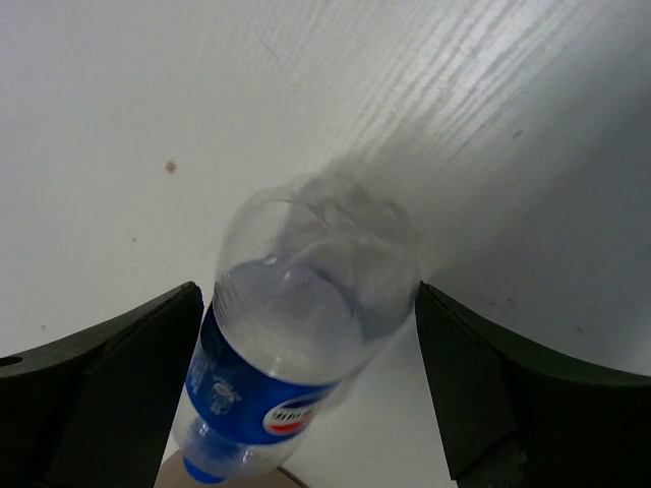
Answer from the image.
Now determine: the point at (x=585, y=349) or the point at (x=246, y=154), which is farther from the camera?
the point at (x=246, y=154)

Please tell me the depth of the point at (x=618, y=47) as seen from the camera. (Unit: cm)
about 10.5 centimeters

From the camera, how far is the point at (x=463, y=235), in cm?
about 14.0 centimeters

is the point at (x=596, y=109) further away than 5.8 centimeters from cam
yes

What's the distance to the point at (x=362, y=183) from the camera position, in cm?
about 15.0 centimeters

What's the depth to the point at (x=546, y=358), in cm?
about 8.2 centimeters

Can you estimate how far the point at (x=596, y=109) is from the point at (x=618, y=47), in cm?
about 1.6 centimeters

